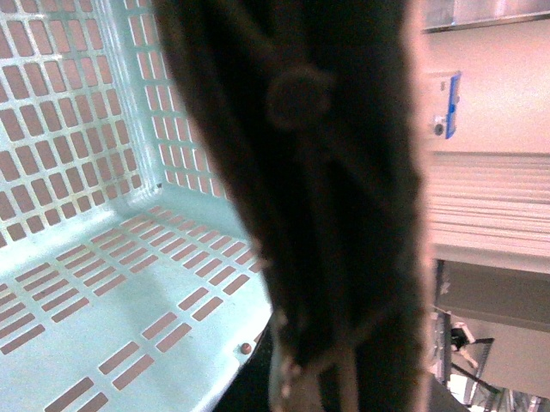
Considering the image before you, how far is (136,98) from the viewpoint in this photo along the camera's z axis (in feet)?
1.014

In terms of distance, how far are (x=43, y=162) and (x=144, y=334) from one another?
16.8 cm

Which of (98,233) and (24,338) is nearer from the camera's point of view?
(24,338)

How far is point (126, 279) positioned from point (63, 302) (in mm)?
44

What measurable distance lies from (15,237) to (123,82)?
15.6 cm

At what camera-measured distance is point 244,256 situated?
0.275 meters

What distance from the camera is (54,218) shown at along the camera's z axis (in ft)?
0.962

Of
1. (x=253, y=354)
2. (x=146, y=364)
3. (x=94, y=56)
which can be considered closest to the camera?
(x=253, y=354)

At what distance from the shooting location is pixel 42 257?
28.4cm

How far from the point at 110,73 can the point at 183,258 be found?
172 millimetres

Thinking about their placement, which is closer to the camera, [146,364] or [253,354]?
[253,354]

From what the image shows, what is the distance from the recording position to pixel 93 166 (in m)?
0.306

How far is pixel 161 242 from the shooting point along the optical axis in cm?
29.6

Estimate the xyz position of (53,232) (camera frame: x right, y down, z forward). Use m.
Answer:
(-0.190, 0.018, 0.293)

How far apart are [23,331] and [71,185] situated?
12.6 cm

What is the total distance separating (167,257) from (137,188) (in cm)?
9.8

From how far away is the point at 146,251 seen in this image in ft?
0.937

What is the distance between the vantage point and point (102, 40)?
282mm

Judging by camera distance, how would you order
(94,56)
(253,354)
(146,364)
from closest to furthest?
(253,354)
(146,364)
(94,56)

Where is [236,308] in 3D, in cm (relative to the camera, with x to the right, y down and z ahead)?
(-2.6, 6.6, 23.1)

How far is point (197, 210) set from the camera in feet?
1.065

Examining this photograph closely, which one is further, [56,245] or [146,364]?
[56,245]

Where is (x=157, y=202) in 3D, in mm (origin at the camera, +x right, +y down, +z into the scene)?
(-116, -8, 340)
